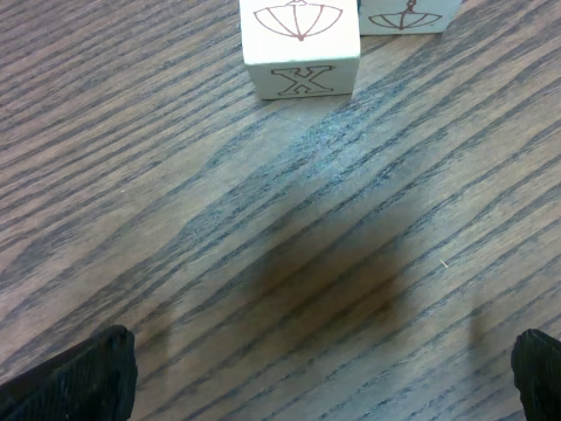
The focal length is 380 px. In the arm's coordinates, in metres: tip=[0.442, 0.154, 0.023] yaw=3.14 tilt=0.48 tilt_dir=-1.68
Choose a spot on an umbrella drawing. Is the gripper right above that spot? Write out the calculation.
Umbrella drawing: at (298, 20)
Spot straight below the gripper: (328, 321)
Gap right in the picture ≈ -0.009 m
Gap up in the picture ≈ 0.082 m
Picture right, in the arm's axes = (cos(yaw), sin(yaw)) = (cos(3.14), sin(3.14)) = (-1.000, 0.002)
Picture up, in the arm's axes = (-sin(yaw), cos(yaw)) = (-0.002, -1.000)
Move = gap right × picture right + gap up × picture up = -0.009 × (-1.000, 0.002) + 0.082 × (-0.002, -1.000) = (0.009, -0.082) m
New position = tip + move = (0.442, 0.154) + (0.009, -0.082) = (0.451, 0.072) m
Length of the move = √(0.009² + (-0.082)²) = 0.082 m
Lined up (within 0.02 m)? 0.082 ≥ 0.02, so no
